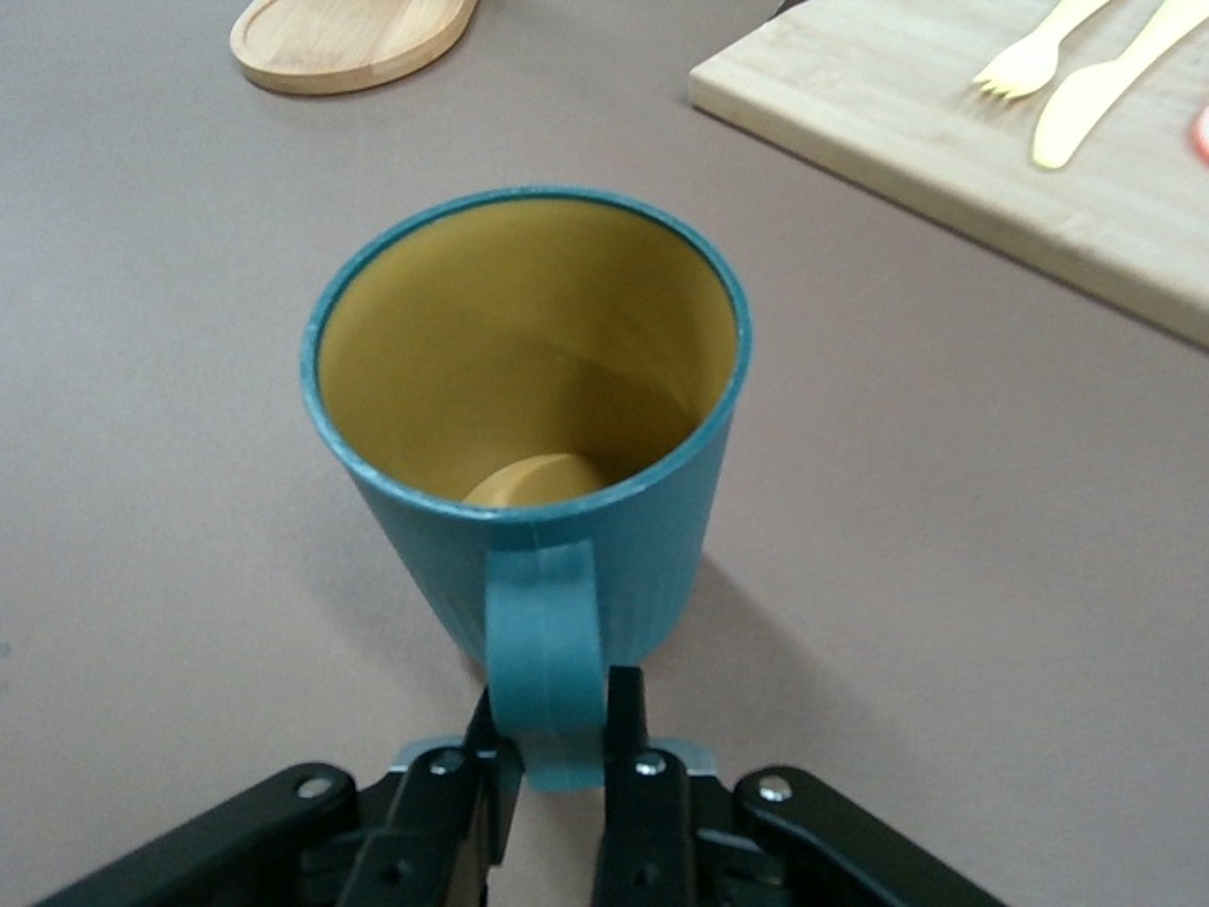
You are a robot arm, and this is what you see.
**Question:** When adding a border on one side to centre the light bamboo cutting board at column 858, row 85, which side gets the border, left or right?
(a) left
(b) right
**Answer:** b

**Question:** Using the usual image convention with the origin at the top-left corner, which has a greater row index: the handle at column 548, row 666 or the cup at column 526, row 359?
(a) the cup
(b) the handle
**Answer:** b

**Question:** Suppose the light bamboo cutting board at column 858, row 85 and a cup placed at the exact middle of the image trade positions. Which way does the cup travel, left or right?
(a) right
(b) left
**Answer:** a

